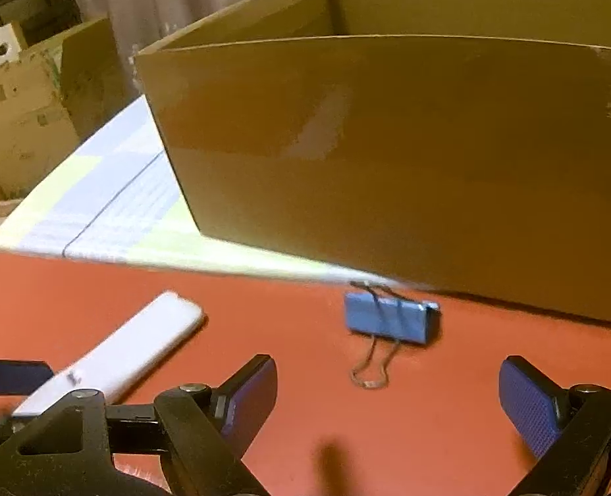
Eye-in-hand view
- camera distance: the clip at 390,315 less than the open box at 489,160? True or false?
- False
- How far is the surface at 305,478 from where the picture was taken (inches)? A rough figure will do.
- Approx. 7 inches
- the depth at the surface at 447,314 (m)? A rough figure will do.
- Approx. 0.23 meters
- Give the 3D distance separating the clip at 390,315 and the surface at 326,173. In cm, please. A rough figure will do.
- Approx. 7 centimeters
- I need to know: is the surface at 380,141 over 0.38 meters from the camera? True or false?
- False
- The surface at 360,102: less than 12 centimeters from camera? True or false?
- False
